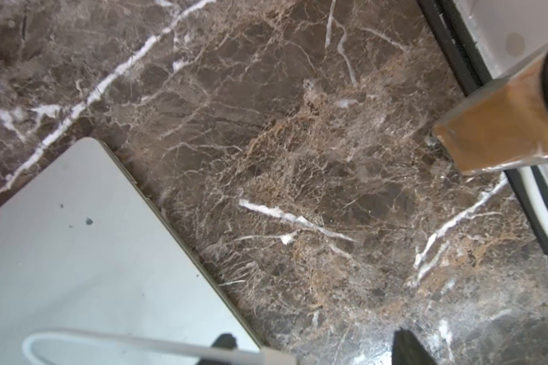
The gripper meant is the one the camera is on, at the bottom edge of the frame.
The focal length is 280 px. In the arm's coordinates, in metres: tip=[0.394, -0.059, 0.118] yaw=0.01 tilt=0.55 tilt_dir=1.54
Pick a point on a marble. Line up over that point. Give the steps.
Marble: at (247, 62)
Where the gripper would land: (312, 277)
Gap right in the picture: about -0.049 m
Gap up in the picture: about 0.142 m
Picture right, in the arm's axes = (cos(yaw), sin(yaw)) = (cos(0.01), sin(0.01)) = (1.000, 0.010)
Picture up, in the arm's axes = (-sin(yaw), cos(yaw)) = (-0.010, 1.000)
Move = gap right * picture right + gap up * picture up = -0.049 * (1.000, 0.010) + 0.142 * (-0.010, 1.000) = (-0.050, 0.142) m
Goal = tip + move = (0.394, -0.059) + (-0.050, 0.142) = (0.344, 0.083) m
Length of the move = sqrt((-0.050)^2 + 0.142^2) = 0.151 m
Lined up before moving (within 0.02 m)? 0.151 >= 0.02, so no
